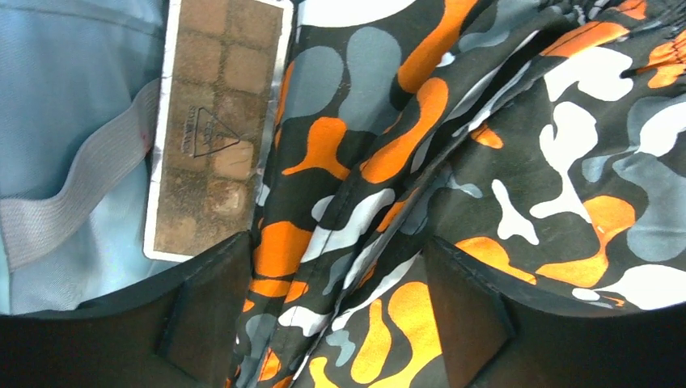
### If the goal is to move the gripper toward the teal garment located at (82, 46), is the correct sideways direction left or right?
left

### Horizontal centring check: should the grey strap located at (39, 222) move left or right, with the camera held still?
right

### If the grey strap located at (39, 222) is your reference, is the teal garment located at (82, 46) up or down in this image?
up

